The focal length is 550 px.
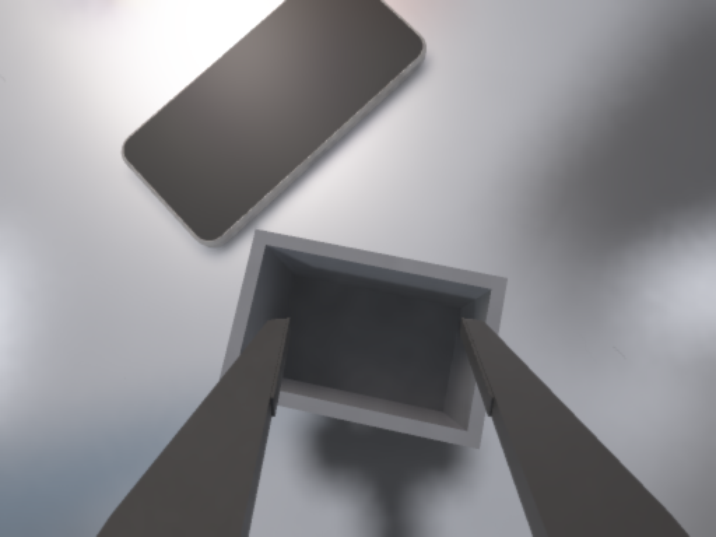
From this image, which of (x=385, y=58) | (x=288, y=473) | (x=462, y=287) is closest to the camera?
(x=462, y=287)

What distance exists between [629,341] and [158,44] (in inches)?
11.08

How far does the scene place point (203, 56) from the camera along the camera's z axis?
11.48 inches

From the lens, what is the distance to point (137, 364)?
266 millimetres

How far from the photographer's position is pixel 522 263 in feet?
0.88

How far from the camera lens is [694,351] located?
258 millimetres

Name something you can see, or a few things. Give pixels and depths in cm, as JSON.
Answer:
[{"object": "phone", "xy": [270, 109], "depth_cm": 27.6}, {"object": "bin", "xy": [369, 334], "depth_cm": 26.1}]

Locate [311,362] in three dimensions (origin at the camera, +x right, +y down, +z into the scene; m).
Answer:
(-0.022, 0.044, 0.260)

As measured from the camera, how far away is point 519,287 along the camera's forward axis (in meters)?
0.27

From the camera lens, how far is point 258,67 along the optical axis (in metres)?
0.28

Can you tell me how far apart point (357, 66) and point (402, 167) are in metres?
0.06

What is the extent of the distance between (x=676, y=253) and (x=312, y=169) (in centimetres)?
18.1

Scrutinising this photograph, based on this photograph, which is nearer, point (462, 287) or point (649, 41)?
point (462, 287)

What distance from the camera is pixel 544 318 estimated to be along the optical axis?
0.26 meters

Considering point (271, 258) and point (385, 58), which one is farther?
point (385, 58)

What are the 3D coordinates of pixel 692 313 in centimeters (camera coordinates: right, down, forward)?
(15.8, 2.1, 26.1)

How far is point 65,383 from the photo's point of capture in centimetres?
26.6

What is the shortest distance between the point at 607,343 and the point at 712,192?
0.09 m
